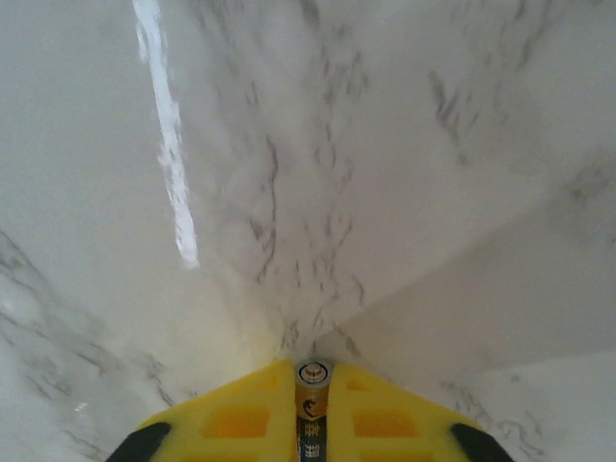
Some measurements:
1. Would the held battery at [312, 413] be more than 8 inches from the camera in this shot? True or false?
false
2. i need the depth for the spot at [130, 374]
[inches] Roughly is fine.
4 inches
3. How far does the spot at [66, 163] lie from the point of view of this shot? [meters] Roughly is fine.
0.07 meters
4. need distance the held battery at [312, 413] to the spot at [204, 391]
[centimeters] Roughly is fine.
3 centimeters
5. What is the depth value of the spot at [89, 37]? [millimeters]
63 millimeters
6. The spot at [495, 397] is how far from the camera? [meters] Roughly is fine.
0.10 meters
